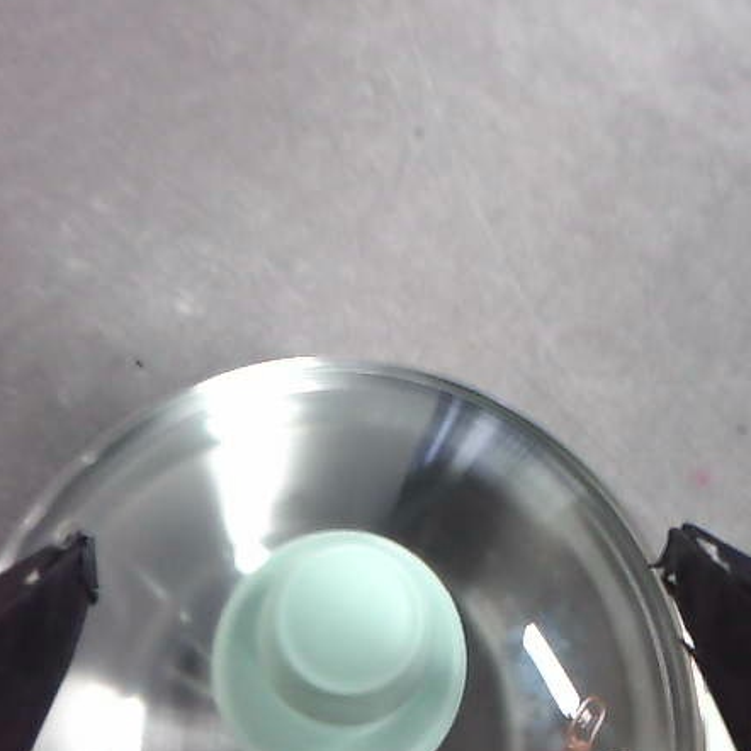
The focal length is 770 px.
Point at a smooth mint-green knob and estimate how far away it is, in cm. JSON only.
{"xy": [338, 660], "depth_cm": 13.2}
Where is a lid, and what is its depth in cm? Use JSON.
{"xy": [274, 452], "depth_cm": 19.1}
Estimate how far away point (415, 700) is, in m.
0.141
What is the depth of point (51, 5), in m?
0.507
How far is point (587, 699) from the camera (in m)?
0.175
